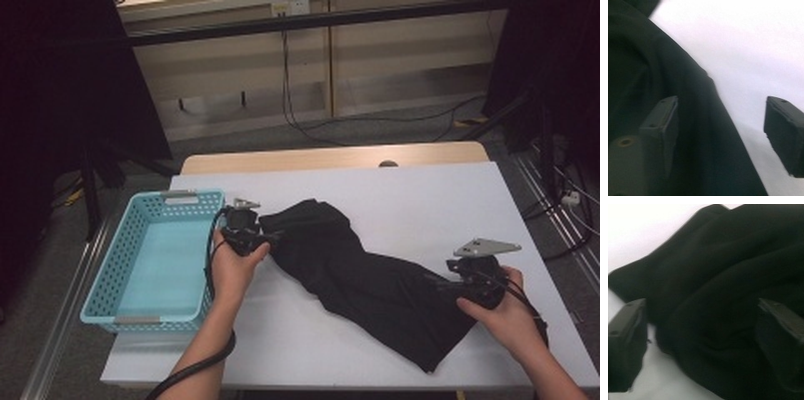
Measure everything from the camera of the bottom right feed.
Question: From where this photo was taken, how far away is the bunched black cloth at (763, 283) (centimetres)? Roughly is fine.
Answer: 13 cm

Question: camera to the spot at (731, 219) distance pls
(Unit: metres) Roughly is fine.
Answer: 0.16 m

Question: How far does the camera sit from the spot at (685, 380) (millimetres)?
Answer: 119 mm

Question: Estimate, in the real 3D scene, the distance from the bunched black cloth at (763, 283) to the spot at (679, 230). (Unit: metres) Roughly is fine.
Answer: 0.09 m

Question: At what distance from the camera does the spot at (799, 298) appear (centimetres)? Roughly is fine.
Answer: 14 cm

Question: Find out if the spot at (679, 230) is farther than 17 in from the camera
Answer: No

